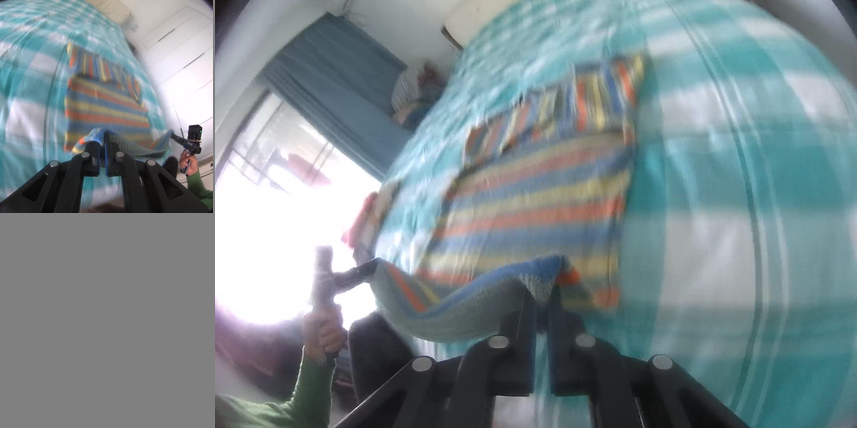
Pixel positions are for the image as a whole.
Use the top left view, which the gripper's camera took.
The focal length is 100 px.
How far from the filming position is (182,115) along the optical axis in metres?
1.045

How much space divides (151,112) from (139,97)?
0.123 meters

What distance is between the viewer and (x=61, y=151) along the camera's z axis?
0.539 ft

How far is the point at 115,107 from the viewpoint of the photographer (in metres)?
0.331

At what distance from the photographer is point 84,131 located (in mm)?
218

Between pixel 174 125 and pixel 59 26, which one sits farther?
pixel 174 125

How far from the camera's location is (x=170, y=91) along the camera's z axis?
3.999 ft

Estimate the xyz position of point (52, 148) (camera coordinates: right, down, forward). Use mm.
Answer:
(-98, 77, 156)

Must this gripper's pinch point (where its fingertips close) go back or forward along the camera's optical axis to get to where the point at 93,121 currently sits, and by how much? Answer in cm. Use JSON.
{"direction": "forward", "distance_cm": 11.9}

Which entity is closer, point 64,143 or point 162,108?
point 64,143

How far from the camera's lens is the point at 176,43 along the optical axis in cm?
113.9

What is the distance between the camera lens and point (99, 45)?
493 millimetres

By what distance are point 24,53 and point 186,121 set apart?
1.512 metres

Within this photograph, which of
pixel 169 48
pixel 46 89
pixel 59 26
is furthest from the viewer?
pixel 169 48

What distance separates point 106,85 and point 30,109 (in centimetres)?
26.2

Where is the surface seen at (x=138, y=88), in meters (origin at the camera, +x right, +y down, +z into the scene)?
(0.181, -0.102, 0.545)

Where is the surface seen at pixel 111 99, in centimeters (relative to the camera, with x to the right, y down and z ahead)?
(1.7, -2.2, 33.5)

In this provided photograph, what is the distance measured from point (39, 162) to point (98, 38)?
689 millimetres

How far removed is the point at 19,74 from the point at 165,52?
1.877 meters

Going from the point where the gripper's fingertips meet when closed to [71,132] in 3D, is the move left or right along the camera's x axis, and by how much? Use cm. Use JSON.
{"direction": "left", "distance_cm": 6.6}

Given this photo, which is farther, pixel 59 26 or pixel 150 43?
pixel 150 43

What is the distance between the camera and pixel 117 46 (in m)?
0.735

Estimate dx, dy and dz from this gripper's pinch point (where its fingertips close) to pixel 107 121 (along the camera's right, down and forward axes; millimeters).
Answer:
(10, 3, 149)

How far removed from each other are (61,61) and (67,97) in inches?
5.25

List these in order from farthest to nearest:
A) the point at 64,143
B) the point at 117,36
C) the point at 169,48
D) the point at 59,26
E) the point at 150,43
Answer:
the point at 150,43
the point at 169,48
the point at 117,36
the point at 59,26
the point at 64,143

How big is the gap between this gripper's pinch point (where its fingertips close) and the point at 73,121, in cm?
10.5

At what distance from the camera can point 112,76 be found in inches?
16.23
